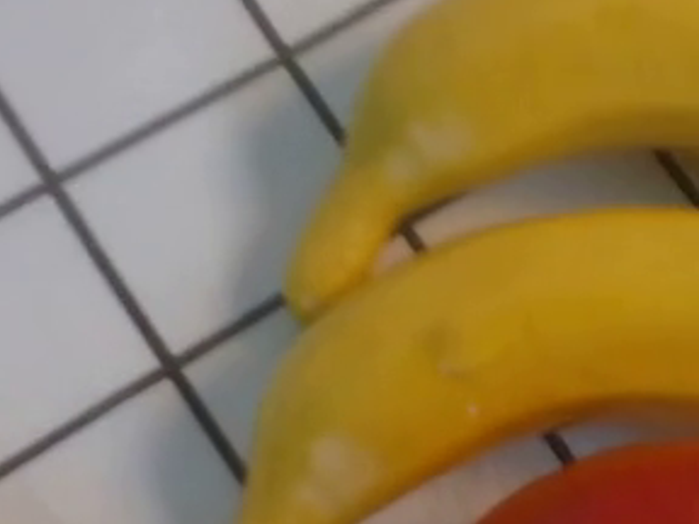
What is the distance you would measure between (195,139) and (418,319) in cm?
7.0

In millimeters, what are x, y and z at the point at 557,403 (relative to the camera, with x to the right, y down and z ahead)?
(32, 22, 225)

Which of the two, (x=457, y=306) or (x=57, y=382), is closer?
(x=457, y=306)

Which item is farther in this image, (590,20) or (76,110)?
(76,110)

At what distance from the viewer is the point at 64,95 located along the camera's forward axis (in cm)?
27.7

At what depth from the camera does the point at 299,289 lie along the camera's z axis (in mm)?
244

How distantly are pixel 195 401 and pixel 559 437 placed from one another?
65mm

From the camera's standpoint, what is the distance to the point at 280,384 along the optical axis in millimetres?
234

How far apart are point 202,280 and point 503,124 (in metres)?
0.06

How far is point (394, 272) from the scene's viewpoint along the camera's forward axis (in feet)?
0.77

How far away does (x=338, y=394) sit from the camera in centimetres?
22.7

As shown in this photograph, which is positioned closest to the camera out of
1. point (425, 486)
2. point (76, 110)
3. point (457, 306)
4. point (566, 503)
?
point (566, 503)

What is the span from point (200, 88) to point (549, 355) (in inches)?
3.66

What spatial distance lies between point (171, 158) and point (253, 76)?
22 mm

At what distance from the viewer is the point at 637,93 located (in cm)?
23.4

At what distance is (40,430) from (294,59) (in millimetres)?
84

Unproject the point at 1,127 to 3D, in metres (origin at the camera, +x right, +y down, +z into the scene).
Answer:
(-0.064, -0.024, 0.274)

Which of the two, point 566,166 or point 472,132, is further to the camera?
point 566,166

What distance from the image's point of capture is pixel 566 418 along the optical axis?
23.0cm

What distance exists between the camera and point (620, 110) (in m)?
0.23

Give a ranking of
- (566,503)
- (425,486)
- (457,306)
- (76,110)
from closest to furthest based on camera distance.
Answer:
(566,503) → (457,306) → (425,486) → (76,110)

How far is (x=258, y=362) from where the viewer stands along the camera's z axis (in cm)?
26.1

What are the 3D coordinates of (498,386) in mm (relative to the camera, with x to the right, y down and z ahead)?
(23, 19, 222)
